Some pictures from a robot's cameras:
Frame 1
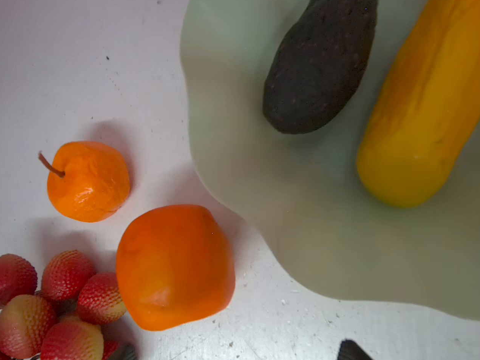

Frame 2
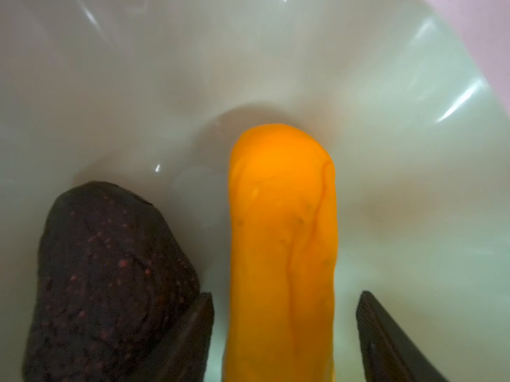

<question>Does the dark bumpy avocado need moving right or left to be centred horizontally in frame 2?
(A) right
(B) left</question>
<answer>(A) right</answer>
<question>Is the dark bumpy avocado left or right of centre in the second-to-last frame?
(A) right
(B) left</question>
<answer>(A) right</answer>
